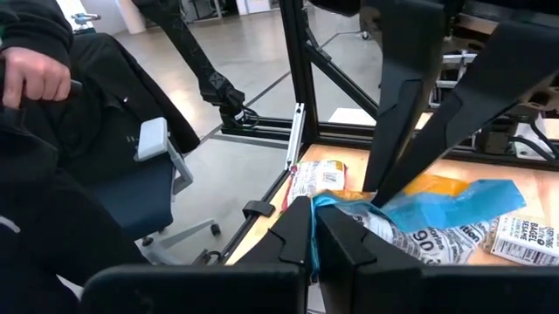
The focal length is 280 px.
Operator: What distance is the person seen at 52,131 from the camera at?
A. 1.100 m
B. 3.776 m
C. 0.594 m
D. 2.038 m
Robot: A
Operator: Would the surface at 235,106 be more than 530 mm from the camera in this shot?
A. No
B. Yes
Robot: B
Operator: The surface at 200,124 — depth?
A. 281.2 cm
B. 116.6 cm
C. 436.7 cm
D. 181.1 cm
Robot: A
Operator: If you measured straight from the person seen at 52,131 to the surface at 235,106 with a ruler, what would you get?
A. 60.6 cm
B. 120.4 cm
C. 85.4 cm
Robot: C
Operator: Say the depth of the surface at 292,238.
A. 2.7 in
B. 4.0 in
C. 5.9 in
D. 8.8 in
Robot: A
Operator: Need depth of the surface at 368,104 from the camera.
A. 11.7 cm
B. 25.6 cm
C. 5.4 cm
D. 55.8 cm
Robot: D
